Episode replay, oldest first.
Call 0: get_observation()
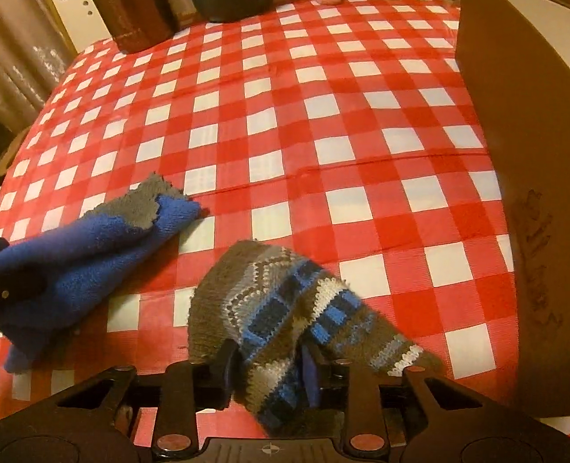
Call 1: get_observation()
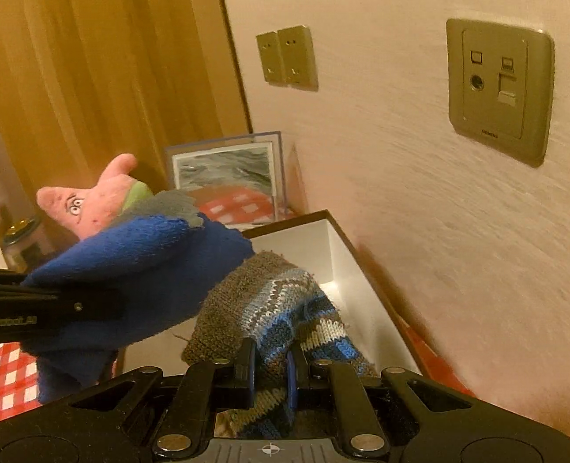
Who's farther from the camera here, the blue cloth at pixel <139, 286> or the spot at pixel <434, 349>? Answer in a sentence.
Of the blue cloth at pixel <139, 286> and the spot at pixel <434, 349>, the one sitting further away is the spot at pixel <434, 349>.
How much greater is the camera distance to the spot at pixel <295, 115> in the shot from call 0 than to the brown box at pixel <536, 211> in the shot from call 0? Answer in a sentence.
The spot at pixel <295, 115> in the shot from call 0 is farther from the camera than the brown box at pixel <536, 211> in the shot from call 0 by 12.7 cm.
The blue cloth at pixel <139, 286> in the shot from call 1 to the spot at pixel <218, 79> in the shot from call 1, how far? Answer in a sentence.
The blue cloth at pixel <139, 286> in the shot from call 1 and the spot at pixel <218, 79> in the shot from call 1 sit about 55.5 cm from each other.
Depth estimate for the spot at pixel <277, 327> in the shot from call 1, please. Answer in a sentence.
The spot at pixel <277, 327> in the shot from call 1 has a depth from the camera of 12.6 cm.
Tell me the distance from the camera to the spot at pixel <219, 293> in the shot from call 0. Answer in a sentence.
Looking through the camera, the spot at pixel <219, 293> in the shot from call 0 is about 14.7 cm away.
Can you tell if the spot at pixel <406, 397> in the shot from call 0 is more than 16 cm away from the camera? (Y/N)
N
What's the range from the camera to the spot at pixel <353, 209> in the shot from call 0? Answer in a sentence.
The spot at pixel <353, 209> in the shot from call 0 is at a depth of 21.4 cm.
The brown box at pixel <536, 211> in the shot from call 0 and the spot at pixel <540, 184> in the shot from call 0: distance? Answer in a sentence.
The Euclidean distance from the brown box at pixel <536, 211> in the shot from call 0 to the spot at pixel <540, 184> in the shot from call 0 measures 1.5 cm.
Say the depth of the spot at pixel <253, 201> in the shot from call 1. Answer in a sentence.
The spot at pixel <253, 201> in the shot from call 1 is at a depth of 55.0 cm.
